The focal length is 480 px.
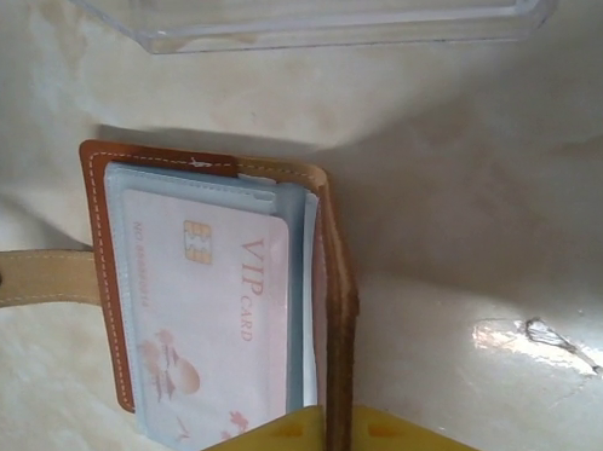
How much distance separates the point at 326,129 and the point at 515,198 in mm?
49

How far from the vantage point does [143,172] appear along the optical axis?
136 millimetres

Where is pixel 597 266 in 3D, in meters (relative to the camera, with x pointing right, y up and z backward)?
(0.066, -0.009, -0.101)

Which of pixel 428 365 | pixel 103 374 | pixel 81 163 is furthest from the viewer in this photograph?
pixel 103 374

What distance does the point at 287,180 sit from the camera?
0.407ft

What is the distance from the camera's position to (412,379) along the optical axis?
5.13 inches

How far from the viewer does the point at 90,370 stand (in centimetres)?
20.0

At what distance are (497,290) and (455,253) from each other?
0.014 m

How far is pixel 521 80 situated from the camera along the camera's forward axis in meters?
0.100

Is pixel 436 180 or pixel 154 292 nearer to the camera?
pixel 436 180

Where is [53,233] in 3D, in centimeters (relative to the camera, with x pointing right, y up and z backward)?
(-9.4, -0.3, -18.7)

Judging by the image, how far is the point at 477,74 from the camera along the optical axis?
10.3 centimetres

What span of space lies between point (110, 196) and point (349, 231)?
7.2 cm

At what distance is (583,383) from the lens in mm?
109

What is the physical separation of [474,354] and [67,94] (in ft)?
0.494

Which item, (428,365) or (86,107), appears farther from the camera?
(86,107)

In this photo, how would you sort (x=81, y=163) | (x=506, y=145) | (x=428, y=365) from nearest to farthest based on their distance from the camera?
(x=506, y=145) → (x=428, y=365) → (x=81, y=163)

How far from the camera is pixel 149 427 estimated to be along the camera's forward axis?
0.166 meters

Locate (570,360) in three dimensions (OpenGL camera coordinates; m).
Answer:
(0.065, -0.033, -0.109)

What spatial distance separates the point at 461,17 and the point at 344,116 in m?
0.035

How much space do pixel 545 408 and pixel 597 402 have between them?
12mm

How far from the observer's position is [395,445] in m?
0.071

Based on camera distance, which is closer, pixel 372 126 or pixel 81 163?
pixel 372 126
